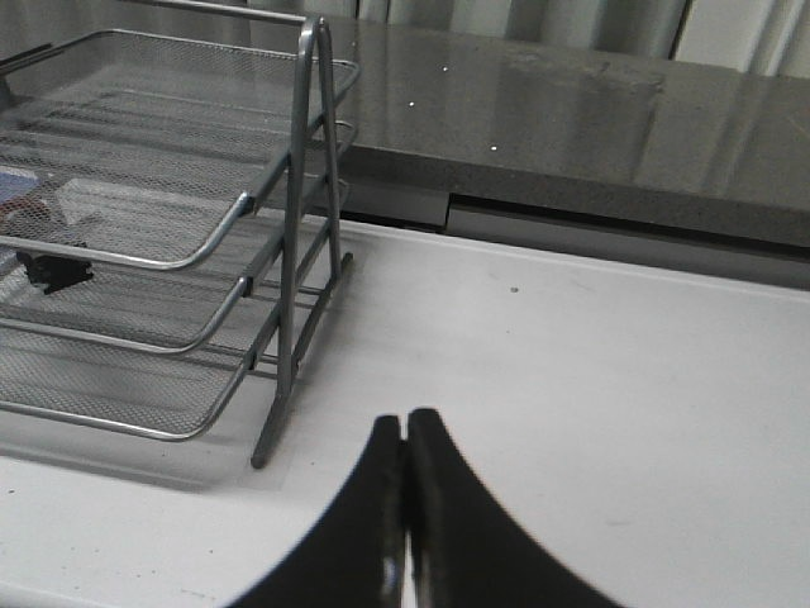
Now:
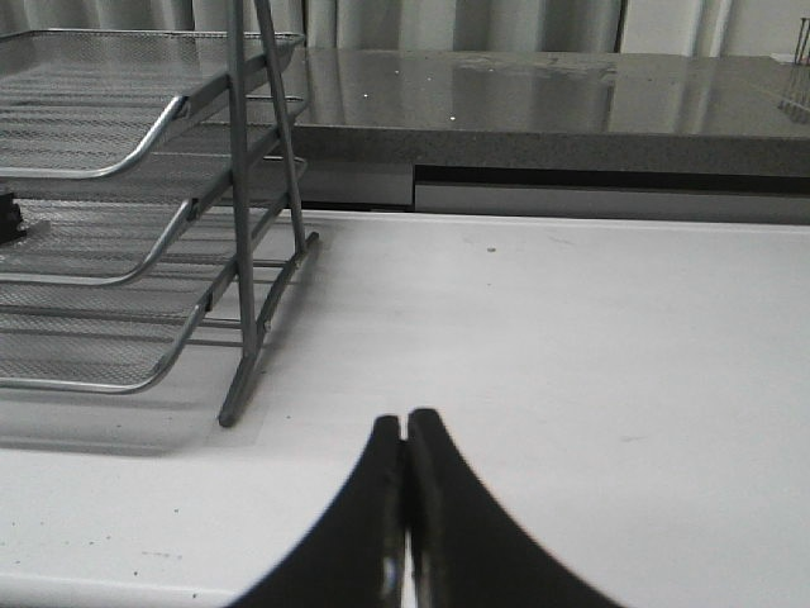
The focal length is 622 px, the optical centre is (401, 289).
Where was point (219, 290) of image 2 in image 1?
[262, 348]
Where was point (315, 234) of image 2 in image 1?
[350, 255]
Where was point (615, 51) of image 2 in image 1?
[671, 55]
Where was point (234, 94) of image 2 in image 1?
[293, 171]
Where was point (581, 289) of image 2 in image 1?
[594, 346]
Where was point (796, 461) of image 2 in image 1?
[761, 565]
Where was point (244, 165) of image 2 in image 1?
[295, 233]
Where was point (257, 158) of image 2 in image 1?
[305, 212]
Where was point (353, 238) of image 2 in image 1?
[385, 261]
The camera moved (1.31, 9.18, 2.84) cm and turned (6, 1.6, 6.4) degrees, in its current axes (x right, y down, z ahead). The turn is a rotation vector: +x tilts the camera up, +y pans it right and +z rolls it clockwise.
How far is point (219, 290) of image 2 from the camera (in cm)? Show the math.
Match in image 1: (262, 348)
Lens distortion: small
Corrected for the turn = (262, 348) rotated by (-6, -1.6, -6.4) degrees = (252, 432)
Parallax in y = 432 − 290 = 142 px
Pixels from centre = 432 − 289 = 143 px
Depth = (focal length × move down − pixels from centre × move ahead) / parallax = (622 × 9.18 − 143 × 2.84) / 142 = (5709.96 − 406.12) / 142 = 5303.84 / 142 = 37.4 cm
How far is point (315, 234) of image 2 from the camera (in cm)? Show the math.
Match in image 1: (350, 255)
Lens distortion: small
Corrected for the turn = (350, 255) rotated by (-6, -1.6, -6.4) degrees = (333, 327)
Parallax in y = 327 − 234 = 93 px
Pixels from centre = 327 − 289 = 38 px
Depth = (focal length × move down − pixels from centre × move ahead) / parallax = (622 × 9.18 − 38 × 2.84) / 93 = (5709.96 − 107.92) / 93 = 5602.04 / 93 = 60.2 cm
